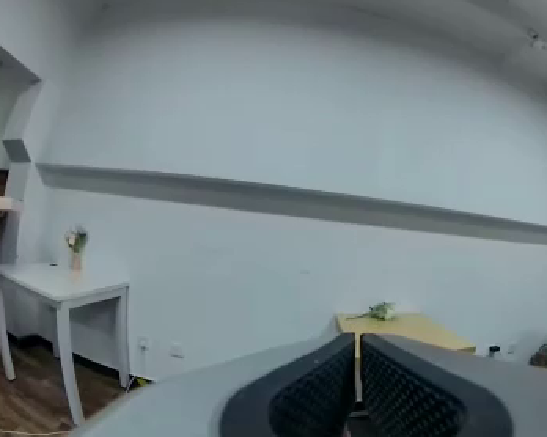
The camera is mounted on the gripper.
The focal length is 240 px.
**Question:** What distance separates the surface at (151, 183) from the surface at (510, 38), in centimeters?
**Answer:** 316.9 cm

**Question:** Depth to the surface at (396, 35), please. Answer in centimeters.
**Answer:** 144.5 cm

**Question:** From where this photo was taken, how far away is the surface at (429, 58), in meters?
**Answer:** 1.391 m

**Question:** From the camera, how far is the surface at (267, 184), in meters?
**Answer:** 1.427 m

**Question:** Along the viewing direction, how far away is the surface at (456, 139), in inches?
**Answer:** 51.0 in

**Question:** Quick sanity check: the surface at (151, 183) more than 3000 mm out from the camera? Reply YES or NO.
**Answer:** NO

